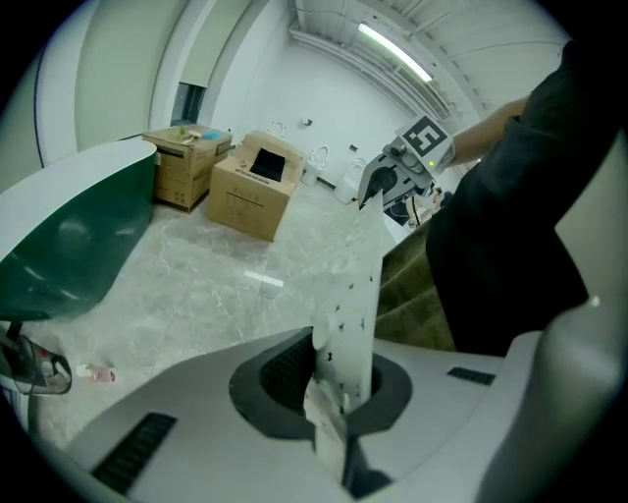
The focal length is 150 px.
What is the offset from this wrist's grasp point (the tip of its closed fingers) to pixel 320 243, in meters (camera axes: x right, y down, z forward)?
(0.056, -0.155, 1.567)

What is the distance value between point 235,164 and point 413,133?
3.919ft

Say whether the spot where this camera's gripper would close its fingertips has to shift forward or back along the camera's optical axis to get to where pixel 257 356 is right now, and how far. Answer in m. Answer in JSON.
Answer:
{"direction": "back", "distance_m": 0.044}

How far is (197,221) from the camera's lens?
102.7 centimetres

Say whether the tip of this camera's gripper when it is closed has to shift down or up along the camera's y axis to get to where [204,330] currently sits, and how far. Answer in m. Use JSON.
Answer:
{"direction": "down", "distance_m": 0.359}

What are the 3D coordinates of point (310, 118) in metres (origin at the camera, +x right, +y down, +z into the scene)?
(-0.088, -2.843, 2.526)

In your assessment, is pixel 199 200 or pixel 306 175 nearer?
pixel 199 200

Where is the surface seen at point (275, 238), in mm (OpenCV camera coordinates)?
(-371, -131, 1365)

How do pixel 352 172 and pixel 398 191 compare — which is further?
pixel 352 172

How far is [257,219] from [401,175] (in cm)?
110.1

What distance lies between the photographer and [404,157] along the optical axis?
0.648 ft

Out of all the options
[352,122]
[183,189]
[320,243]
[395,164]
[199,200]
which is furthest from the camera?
[352,122]

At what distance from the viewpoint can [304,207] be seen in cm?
209.1

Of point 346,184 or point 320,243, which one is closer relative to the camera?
point 320,243

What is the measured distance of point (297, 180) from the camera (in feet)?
4.278

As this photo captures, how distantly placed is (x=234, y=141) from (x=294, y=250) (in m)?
2.947

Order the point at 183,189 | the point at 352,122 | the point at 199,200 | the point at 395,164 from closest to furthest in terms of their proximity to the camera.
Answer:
the point at 395,164 → the point at 183,189 → the point at 199,200 → the point at 352,122

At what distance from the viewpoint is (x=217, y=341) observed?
0.623 meters

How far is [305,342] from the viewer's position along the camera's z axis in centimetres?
9.4

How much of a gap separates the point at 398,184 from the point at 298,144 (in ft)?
11.545

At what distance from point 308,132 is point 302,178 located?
107.2 centimetres

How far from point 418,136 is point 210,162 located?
1.470 meters

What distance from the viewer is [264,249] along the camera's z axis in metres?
1.214

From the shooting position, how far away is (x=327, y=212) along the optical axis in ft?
7.751

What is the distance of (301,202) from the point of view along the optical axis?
2.150m

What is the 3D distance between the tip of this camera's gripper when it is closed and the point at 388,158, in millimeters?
277

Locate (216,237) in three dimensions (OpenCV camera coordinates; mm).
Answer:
(-768, -116, 1035)
